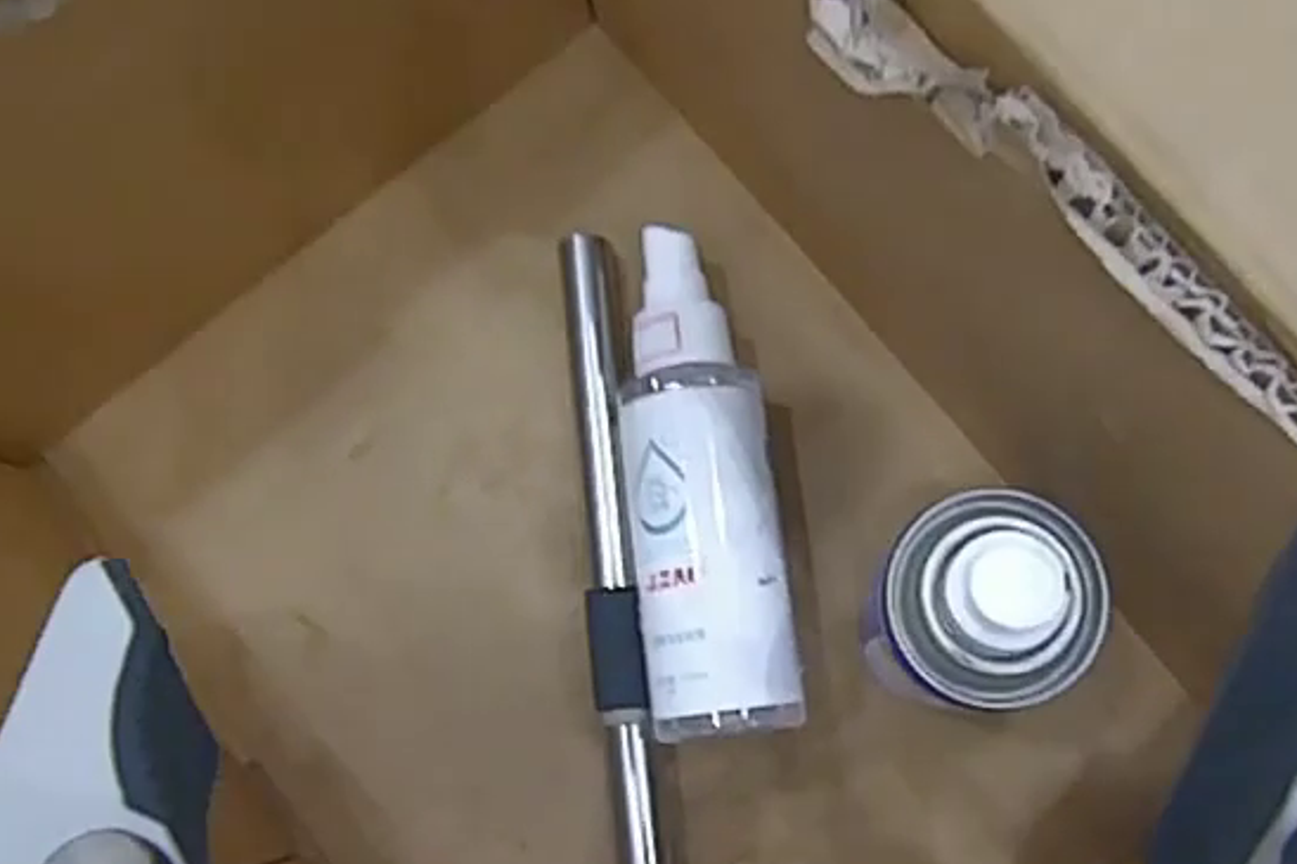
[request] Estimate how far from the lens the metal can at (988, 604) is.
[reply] 9.5 inches
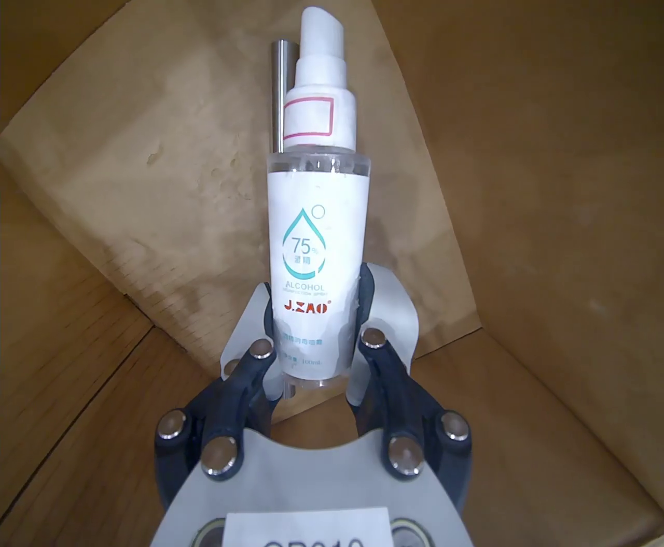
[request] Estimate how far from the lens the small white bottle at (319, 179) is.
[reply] 3.3 inches
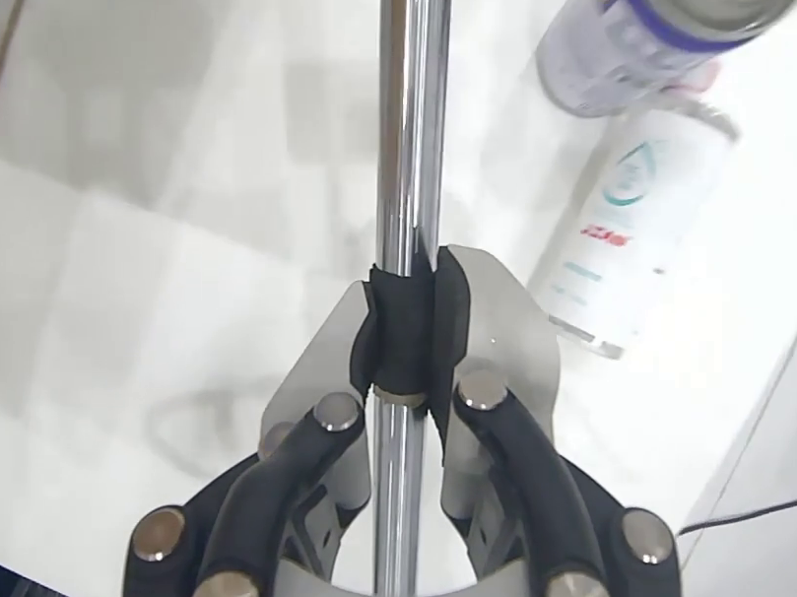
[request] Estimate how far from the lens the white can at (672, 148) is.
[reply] 6.6 inches
